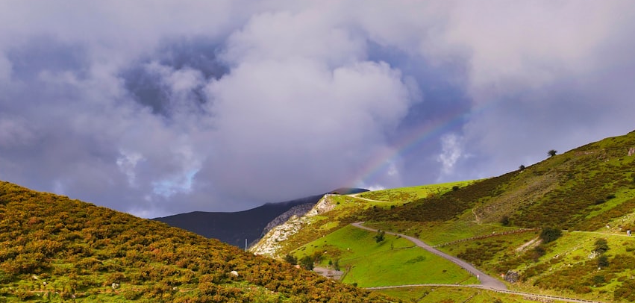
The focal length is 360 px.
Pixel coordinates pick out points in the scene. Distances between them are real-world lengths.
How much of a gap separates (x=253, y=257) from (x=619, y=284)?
68553 mm

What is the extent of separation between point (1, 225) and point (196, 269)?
1449 centimetres

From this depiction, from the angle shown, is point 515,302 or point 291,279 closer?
point 291,279

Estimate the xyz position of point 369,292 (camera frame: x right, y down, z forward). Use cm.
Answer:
(547, 1499, 3769)

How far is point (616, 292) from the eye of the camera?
63.3 m

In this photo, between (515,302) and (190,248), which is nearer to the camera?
(190,248)

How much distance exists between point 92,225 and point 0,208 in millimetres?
6667

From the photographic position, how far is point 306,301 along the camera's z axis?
29.5 metres

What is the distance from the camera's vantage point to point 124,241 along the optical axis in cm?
3066

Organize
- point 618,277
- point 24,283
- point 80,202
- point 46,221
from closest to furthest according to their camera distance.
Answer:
point 24,283 < point 46,221 < point 80,202 < point 618,277

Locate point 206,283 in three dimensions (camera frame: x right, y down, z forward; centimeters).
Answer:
(-850, 1009, 2672)

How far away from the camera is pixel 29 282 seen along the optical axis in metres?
21.5

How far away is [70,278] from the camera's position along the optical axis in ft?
76.2

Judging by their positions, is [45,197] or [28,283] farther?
[45,197]

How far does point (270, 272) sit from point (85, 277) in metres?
15.1

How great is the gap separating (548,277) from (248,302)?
7945 cm

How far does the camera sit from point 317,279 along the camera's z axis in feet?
119

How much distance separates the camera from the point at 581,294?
224 feet

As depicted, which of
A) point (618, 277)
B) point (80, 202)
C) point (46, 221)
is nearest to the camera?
point (46, 221)

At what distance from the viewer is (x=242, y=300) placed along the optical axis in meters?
26.1

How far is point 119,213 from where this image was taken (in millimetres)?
36245

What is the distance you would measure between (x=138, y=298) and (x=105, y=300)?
196cm

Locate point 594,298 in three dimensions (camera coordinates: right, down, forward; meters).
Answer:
(49.60, 26.49, 65.11)
